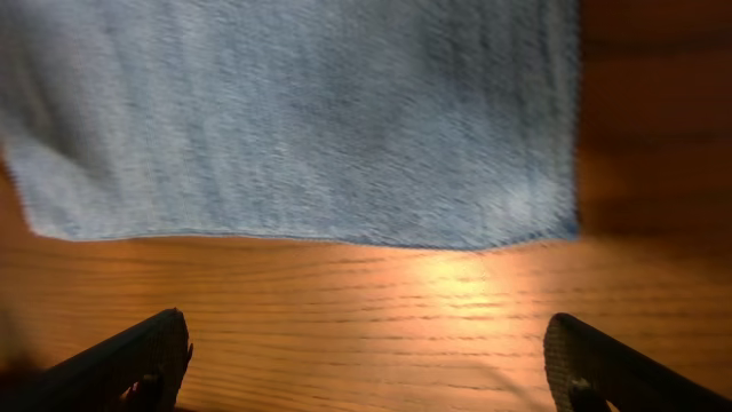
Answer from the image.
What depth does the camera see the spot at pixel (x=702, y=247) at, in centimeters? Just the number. 10.4
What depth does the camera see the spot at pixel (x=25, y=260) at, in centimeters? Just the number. 26.8
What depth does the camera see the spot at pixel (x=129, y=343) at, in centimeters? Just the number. 7.5
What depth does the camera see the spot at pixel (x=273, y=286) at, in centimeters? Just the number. 17.5
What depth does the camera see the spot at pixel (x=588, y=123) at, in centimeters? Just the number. 10.5
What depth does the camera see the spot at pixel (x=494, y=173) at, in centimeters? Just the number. 11.9
